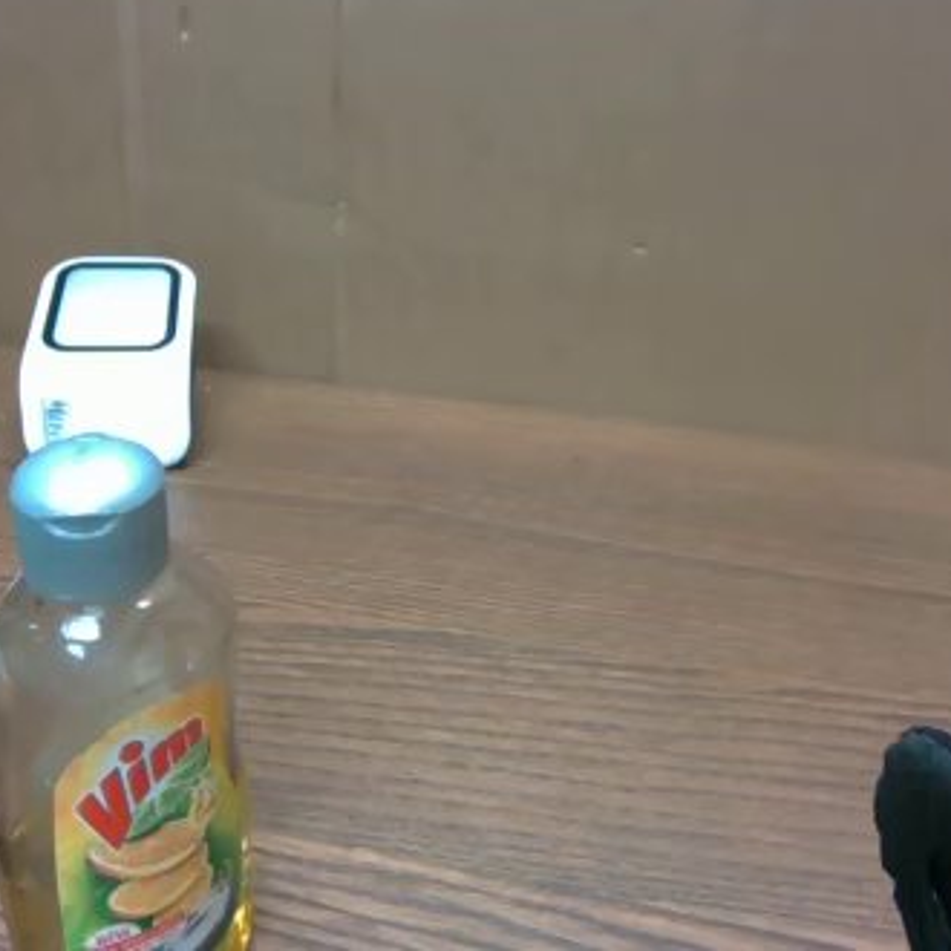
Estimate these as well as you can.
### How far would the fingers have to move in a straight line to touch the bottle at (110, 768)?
5.4 inches

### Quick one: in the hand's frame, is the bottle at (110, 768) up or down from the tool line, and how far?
3.2 inches down

